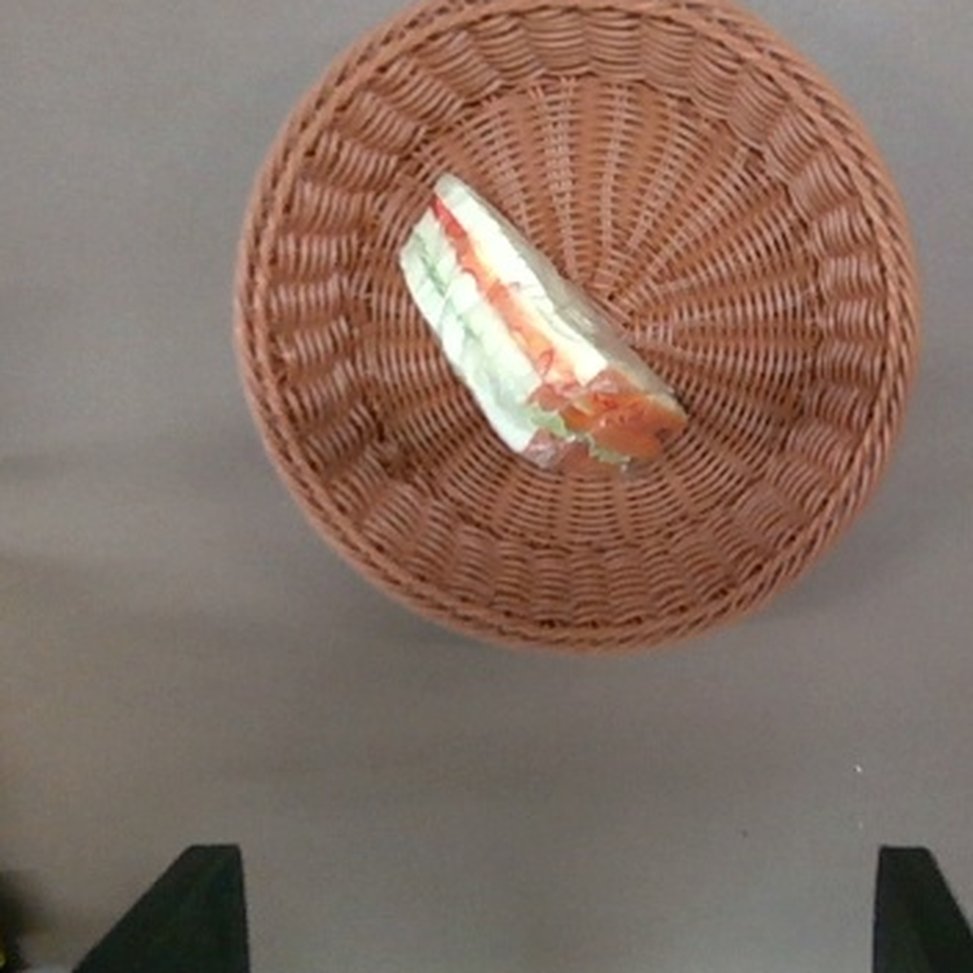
Prompt: Does the robot need to move its hand up or down, as its camera sees things, to point at the basket at (x=681, y=161)?
Response: Should be up.

Prompt: Determine the left-right offset of the basket at (x=681, y=161) from the fingertips.
Response: Approximately 2.9 cm right.

Prompt: In the direction the fingers point, how far is the basket at (x=681, y=161) ahead of the jaws?
Response: That'd be 34.3 cm.

